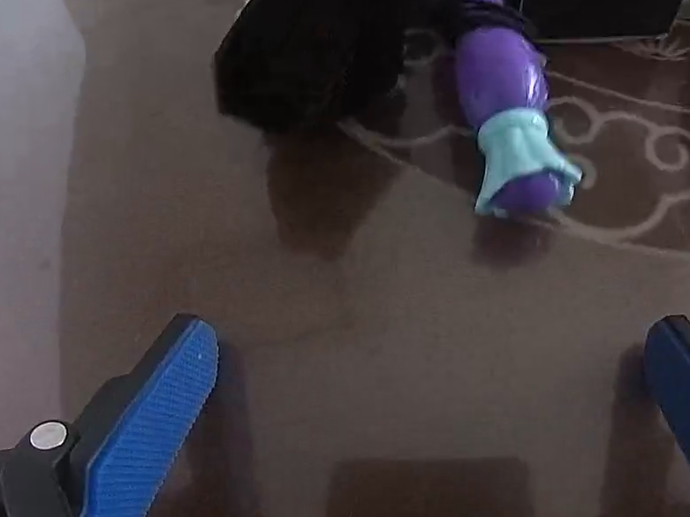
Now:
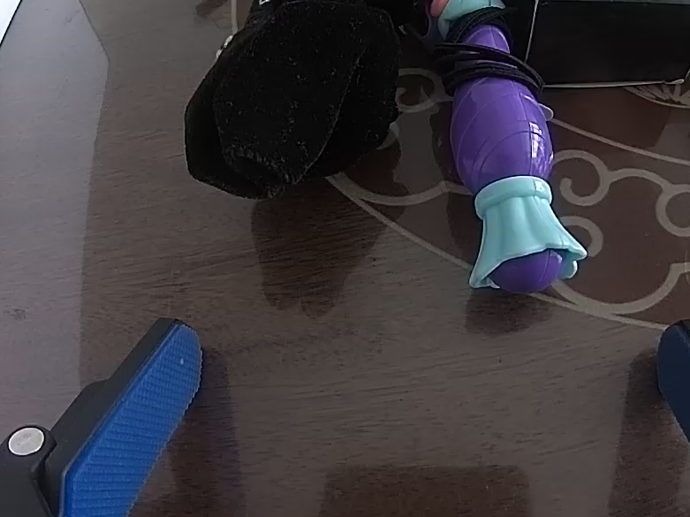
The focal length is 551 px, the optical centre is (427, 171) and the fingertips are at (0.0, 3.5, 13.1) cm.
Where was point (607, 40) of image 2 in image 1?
out of view
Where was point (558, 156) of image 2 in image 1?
[553, 101]
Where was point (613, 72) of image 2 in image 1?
[600, 27]
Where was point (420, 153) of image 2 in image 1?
[424, 104]
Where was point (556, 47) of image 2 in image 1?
[547, 4]
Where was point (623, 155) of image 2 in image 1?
[612, 100]
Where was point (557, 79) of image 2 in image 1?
[549, 34]
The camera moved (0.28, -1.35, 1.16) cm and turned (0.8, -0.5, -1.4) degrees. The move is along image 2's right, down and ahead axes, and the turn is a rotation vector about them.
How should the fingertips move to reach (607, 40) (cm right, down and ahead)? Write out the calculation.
Match in image 1: out of view, so can't triangulate
Estimated depth ≈ 14.2 cm
Right of the camera ≈ 4.9 cm
Down from the camera ≈ -3.6 cm
Offset = (right, down, depth) - fingertips = (4.9, -3.6, 14.2) - (0.0, 3.5, 13.1) = (4.9, -7.1, 1.1) cm
Between the fingers? no
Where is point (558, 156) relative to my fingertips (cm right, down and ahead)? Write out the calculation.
Match in image 1: (553, 101)
Lens distortion: small
With the camera's turn undone = (553, 101) rotated by (-0.8, 0.5, 1.4) degrees = (559, 112)
Shift in y = 112 - 156 = -44 px
Pixels from centre = 112 - 171 = -59 px
Depth = (focal length × move down - pixels from centre × move ahead) / shift = (551 × (-1.35) - (-59) × 1.16) / (-44) = (-743.85 - (-68.44)) / (-44) = -675.41 / (-44) = 15.4 cm
Right of the camera = (x - centre x) × depth / focal length = (558 - 427) × 15.4 / 551 = 3.7 cm
Down from the camera = (y - centre y) × depth / focal length = (156 - 171) × 15.4 / 551 = -0.4 cm
Offset = (right, down, depth) - fingertips = (3.7, -0.4, 15.4) - (0.0, 3.5, 13.1) = (3.7, -3.9, 2.3) cm
Between the fingers? no
